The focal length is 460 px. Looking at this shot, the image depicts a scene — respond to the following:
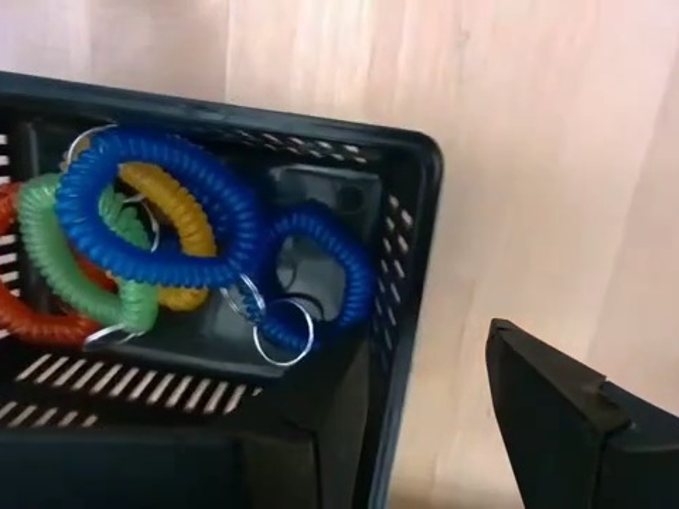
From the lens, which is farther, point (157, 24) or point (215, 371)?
point (215, 371)

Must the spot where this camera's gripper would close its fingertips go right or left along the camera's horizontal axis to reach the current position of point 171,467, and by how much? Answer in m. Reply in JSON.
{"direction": "left", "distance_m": 0.034}

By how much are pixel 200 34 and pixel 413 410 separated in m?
0.14

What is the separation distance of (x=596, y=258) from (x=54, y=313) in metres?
0.19

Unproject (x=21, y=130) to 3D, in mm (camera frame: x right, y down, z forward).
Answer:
(-103, -40, 158)

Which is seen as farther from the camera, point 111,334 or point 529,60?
point 111,334

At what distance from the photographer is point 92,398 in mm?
162

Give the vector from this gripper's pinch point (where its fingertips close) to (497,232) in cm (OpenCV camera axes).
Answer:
(3.0, -2.7, 3.6)

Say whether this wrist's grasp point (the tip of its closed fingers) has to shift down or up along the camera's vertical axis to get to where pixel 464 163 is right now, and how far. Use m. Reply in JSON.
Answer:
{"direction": "up", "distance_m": 0.049}

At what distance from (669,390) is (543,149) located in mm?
98

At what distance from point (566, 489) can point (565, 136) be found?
10.4 cm

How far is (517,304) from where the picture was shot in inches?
5.86

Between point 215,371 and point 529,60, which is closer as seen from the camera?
point 529,60

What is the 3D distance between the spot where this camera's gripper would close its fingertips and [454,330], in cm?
5.1

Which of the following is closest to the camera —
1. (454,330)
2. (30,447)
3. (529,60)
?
(30,447)

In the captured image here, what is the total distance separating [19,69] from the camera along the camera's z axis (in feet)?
0.50

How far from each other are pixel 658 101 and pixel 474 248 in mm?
69

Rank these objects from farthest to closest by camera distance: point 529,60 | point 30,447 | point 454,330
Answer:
point 454,330, point 529,60, point 30,447

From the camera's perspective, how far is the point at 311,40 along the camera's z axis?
0.448 feet

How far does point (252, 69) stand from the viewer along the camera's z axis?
14.1cm

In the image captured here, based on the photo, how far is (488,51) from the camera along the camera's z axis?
0.13 m

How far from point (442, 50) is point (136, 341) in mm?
145

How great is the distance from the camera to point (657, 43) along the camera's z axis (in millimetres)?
122

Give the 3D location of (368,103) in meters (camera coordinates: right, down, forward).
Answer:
(0.009, -0.046, 0.139)

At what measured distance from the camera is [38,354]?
0.576ft

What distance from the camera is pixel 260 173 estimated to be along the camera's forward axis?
0.494 ft

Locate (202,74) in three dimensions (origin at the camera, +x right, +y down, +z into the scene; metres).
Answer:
(-0.041, -0.055, 0.144)
